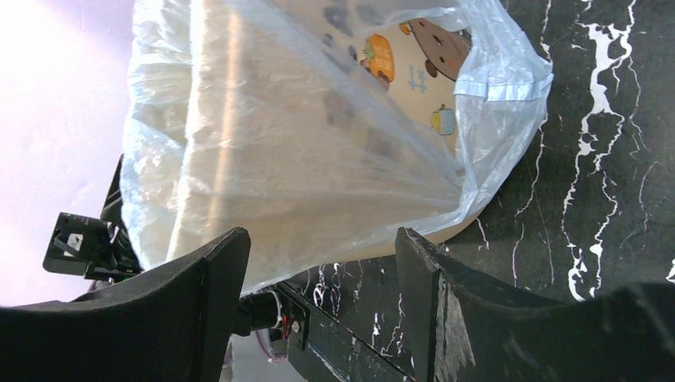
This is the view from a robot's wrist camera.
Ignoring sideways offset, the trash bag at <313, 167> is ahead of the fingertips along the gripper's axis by 22 mm.
